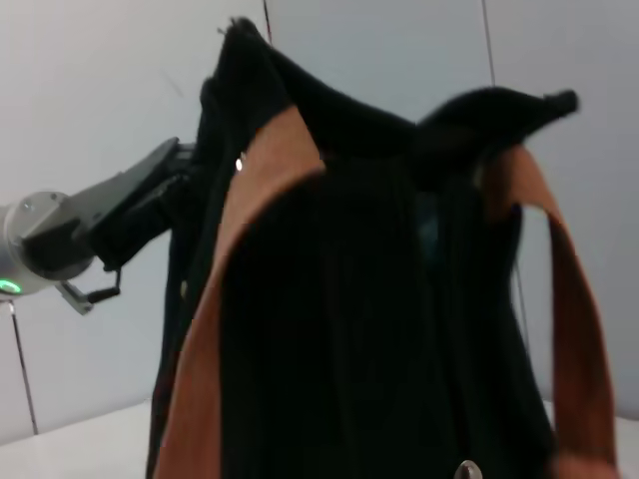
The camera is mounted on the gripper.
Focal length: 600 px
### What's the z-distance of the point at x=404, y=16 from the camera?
27.2 inches

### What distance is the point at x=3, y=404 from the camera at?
28.0 inches

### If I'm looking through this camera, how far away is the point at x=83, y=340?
30.0 inches

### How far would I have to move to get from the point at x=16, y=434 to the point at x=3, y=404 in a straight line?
1.6 inches

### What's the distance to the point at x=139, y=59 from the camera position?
31.0 inches

